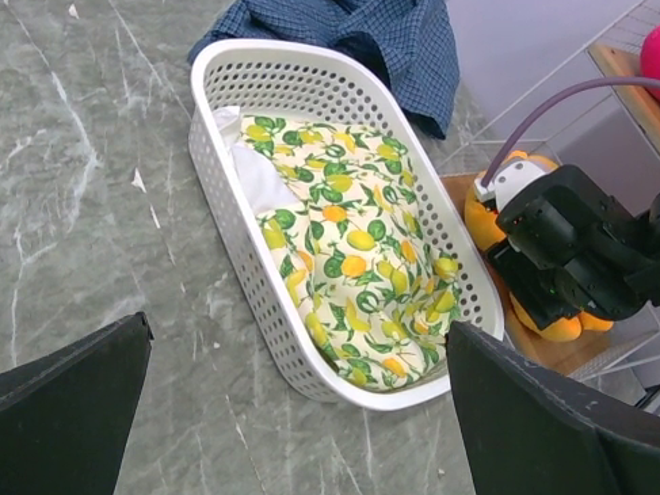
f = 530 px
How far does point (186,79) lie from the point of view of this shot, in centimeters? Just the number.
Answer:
55.3
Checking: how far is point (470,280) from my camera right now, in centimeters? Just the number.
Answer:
53.3
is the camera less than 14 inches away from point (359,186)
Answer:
No
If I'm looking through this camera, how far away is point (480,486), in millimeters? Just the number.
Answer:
116
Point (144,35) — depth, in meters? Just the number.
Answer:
0.550
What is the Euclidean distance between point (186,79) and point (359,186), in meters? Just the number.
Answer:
0.219
